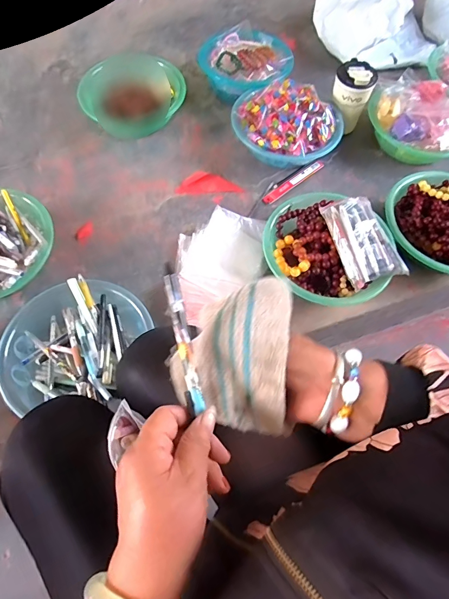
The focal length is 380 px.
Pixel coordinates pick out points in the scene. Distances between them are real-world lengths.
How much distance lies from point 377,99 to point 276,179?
29.1 centimetres

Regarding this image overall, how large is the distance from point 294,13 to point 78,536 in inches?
54.69

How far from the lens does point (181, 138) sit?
2.953ft

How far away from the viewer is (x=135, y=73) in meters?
0.853

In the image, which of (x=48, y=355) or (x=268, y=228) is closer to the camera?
(x=48, y=355)

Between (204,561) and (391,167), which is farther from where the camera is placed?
(391,167)

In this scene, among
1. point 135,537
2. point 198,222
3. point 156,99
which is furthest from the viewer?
point 156,99

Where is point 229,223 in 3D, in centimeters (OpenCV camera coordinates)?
(0.9, -15.2, 74.9)

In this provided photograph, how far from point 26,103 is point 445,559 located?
1137 mm

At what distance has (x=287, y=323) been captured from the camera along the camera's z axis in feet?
1.017

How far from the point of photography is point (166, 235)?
0.759 meters

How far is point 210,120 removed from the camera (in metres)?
0.928

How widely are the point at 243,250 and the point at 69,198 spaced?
38.7 cm

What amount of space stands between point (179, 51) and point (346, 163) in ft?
1.907

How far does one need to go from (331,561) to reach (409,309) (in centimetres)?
79.6

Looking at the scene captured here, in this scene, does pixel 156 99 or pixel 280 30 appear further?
pixel 280 30

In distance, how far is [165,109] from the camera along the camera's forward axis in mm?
885

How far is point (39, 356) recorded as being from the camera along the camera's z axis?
0.618 metres

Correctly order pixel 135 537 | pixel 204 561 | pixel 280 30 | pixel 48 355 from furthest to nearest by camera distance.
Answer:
pixel 280 30 → pixel 48 355 → pixel 204 561 → pixel 135 537

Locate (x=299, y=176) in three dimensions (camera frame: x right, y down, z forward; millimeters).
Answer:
(169, -276, 845)

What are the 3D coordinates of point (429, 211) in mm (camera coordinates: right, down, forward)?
(393, -169, 721)

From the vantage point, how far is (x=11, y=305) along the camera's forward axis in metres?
0.702

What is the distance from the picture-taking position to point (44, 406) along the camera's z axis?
15.80 inches
